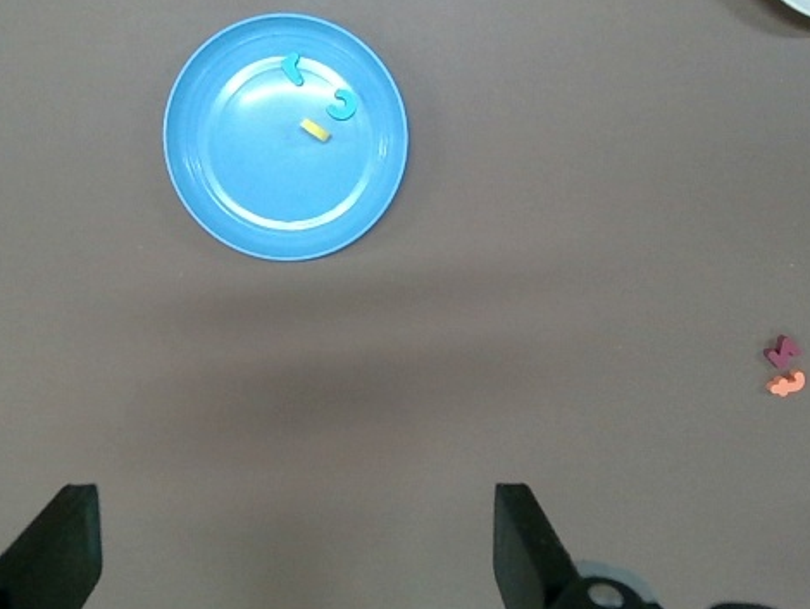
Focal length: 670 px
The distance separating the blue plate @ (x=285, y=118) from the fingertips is 0.425 m.
